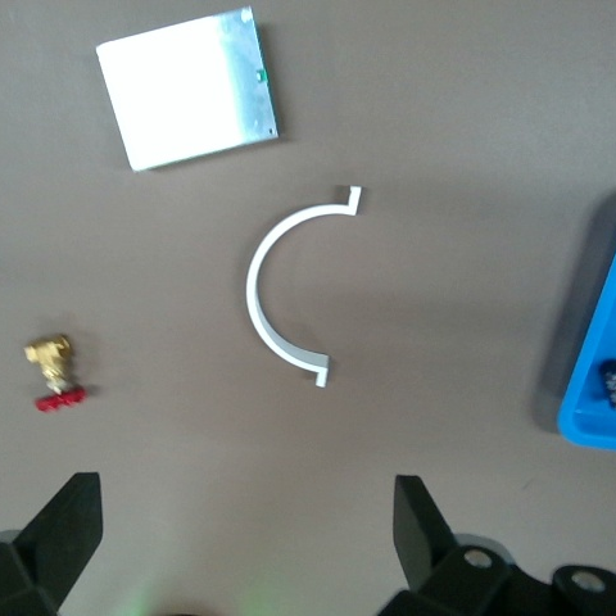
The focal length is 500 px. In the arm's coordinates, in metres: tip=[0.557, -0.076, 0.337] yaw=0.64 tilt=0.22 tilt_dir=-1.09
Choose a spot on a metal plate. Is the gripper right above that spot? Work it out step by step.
Metal plate: at (188, 84)
Spot straight below the gripper: (279, 273)
Gap right in the image ~ -0.069 m
Gap up in the image ~ 0.169 m
Image right, in the arm's axes = (cos(yaw), sin(yaw)) = (cos(0.64), sin(0.64)) = (0.802, 0.597)
Image up, in the arm's axes = (-sin(yaw), cos(yaw)) = (-0.597, 0.802)
Move = gap right * image right + gap up * image up = -0.069 * (0.802, 0.597) + 0.169 * (-0.597, 0.802) = (-0.156, 0.094) m
Goal = tip + move = (0.557, -0.076) + (-0.156, 0.094) = (0.401, 0.018) m
Length of the move = sqrt((-0.156)**2 + 0.094**2) = 0.182 m
Lined up (within 0.02 m)? 0.182 >= 0.02, so no
